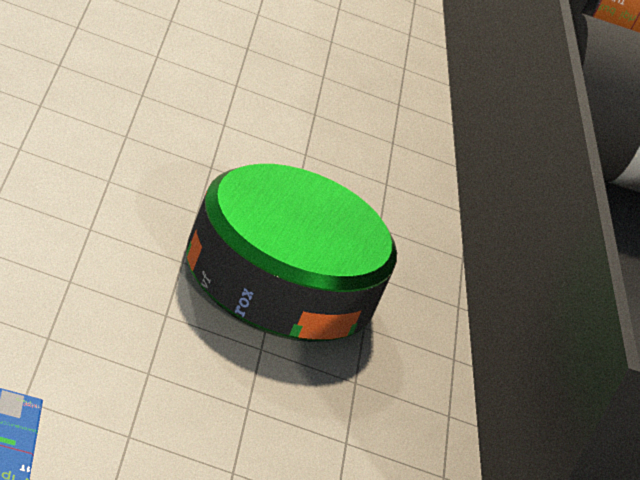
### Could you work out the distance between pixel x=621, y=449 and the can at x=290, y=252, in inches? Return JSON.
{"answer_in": 7.3}

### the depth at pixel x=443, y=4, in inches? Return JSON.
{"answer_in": 45.8}

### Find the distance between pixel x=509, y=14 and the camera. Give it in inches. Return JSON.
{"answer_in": 39.5}

